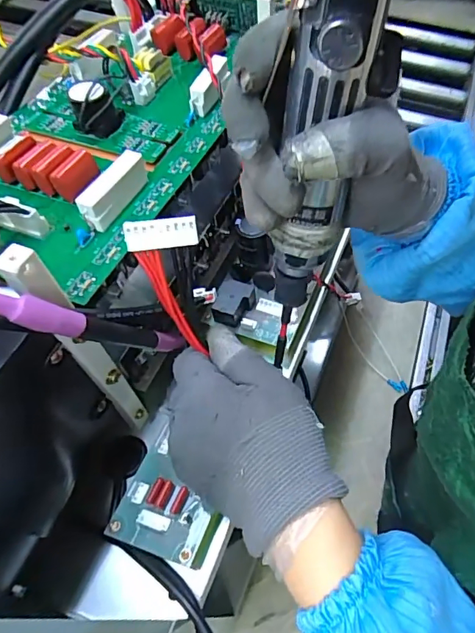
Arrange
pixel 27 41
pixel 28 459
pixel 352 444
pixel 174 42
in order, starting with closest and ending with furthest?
1. pixel 28 459
2. pixel 27 41
3. pixel 174 42
4. pixel 352 444

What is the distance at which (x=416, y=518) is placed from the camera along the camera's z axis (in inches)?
14.82

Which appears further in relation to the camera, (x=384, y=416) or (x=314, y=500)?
(x=384, y=416)

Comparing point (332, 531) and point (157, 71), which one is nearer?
point (332, 531)

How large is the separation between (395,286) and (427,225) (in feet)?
0.16

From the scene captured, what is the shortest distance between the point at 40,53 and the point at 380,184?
0.872 ft

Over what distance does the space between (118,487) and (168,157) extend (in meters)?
0.23

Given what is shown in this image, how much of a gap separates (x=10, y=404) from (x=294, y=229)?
6.31 inches

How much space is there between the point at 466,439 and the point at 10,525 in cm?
22.9

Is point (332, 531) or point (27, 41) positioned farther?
point (27, 41)

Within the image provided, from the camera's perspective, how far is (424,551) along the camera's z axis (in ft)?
0.73

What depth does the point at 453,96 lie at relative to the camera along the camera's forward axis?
3.439 ft

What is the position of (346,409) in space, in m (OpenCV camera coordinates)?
(0.161, 0.131, 0.632)

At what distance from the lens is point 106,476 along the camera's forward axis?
1.156 feet

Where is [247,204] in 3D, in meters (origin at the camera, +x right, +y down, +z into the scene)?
(0.007, -0.056, 0.224)

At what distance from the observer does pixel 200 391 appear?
255 mm

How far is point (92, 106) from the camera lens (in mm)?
291

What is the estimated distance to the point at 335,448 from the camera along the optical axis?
59.9 centimetres

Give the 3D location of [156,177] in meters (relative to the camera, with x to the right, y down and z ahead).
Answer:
(-0.047, -0.089, 0.293)

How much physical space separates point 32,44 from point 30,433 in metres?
0.26

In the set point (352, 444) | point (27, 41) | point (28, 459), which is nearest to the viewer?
point (28, 459)

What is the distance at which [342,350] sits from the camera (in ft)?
2.22

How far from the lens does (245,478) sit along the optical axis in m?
0.23
